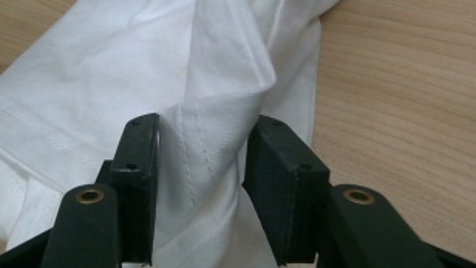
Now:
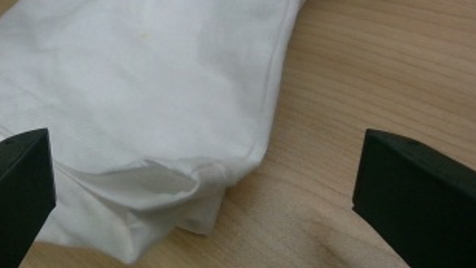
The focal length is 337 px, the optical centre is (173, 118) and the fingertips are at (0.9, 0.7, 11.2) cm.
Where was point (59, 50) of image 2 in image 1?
[91, 81]
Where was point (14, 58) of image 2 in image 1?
[44, 90]
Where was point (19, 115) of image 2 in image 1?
[53, 156]
